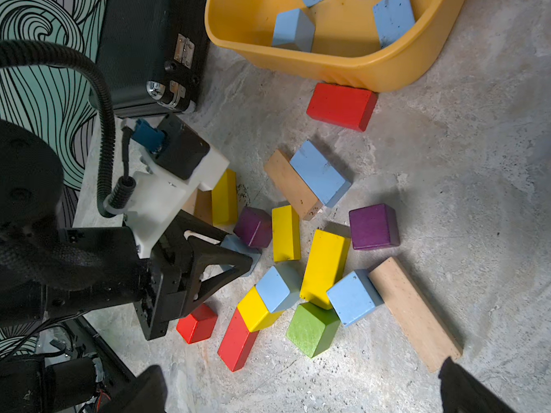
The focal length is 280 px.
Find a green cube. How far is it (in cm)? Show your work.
Pixel: (312, 326)
Edge pixels: (292, 319), (333, 339)
Size in the image = sqrt((333 - 292)^2 + (339 - 319)^2) = 46 px
True size ≈ 3.9 cm
Distance = focal length * true size / size in the image = 280 * 3.9 / 46 = 23.7 cm
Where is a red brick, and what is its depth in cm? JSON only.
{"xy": [341, 105], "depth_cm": 25.3}
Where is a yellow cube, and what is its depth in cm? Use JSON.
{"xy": [255, 310], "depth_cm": 26.1}
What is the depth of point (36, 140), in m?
0.13
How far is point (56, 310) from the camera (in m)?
0.17
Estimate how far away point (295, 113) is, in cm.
29.9
